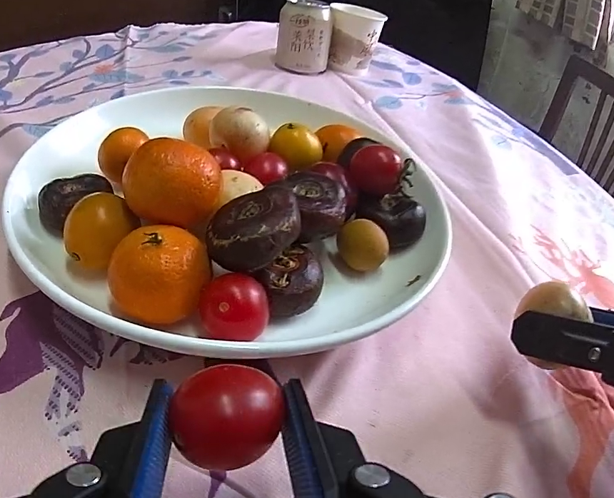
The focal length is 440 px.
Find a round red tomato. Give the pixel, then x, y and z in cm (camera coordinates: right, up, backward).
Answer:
(227, 417), at (-1.8, -4.0, -9.9)

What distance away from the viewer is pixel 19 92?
0.388m

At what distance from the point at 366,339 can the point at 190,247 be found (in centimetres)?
9.6

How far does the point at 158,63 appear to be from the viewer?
0.468 meters

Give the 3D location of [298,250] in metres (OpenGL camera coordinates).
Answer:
(-0.004, 0.000, -0.208)

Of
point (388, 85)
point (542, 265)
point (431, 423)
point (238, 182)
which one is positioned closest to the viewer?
point (431, 423)

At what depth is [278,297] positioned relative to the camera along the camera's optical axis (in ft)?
0.617

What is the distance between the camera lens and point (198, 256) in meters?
0.174

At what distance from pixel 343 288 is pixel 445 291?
68 millimetres

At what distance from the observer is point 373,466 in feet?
0.262

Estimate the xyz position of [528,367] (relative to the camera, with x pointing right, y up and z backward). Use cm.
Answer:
(12.4, -6.0, -21.3)

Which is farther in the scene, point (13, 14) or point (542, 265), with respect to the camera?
point (13, 14)

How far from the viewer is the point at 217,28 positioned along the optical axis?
2.019 feet

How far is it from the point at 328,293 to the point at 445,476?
0.346ft

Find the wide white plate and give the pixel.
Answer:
(418, 272)

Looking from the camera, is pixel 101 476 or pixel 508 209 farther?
pixel 508 209

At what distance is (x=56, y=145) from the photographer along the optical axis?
245 millimetres

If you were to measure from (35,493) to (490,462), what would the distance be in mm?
178

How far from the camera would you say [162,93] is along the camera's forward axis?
31.7 centimetres
